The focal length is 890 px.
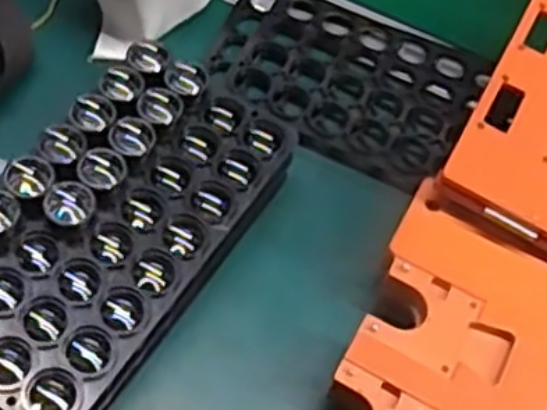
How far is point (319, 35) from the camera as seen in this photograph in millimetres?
527

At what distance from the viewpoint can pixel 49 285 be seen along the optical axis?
384 mm

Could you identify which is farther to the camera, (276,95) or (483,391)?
(276,95)

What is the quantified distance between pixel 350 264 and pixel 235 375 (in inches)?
3.49

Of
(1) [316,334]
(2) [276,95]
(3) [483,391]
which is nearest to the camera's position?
(3) [483,391]

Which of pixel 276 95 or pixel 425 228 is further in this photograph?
pixel 276 95

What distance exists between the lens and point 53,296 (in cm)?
38.1

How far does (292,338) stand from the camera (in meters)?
0.434

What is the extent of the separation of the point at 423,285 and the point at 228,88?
0.160 meters

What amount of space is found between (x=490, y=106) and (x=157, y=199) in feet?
0.560

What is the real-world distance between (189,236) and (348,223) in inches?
4.16

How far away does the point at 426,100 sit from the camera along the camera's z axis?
511 millimetres

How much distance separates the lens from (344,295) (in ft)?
1.490

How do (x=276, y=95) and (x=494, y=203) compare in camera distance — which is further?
(x=276, y=95)

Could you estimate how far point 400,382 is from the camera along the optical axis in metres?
0.389

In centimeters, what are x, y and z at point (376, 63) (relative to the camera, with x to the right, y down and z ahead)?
(5.9, -8.3, 52.3)

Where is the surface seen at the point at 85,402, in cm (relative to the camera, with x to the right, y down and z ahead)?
(-7.7, 8.0, 35.8)

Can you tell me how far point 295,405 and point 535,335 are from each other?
11.1 cm

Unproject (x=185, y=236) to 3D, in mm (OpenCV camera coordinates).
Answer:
(-41, 15, 408)

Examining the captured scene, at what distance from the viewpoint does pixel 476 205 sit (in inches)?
16.71

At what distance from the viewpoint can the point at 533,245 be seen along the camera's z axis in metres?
0.422

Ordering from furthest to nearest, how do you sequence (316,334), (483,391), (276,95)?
1. (276,95)
2. (316,334)
3. (483,391)

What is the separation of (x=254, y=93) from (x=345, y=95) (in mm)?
52
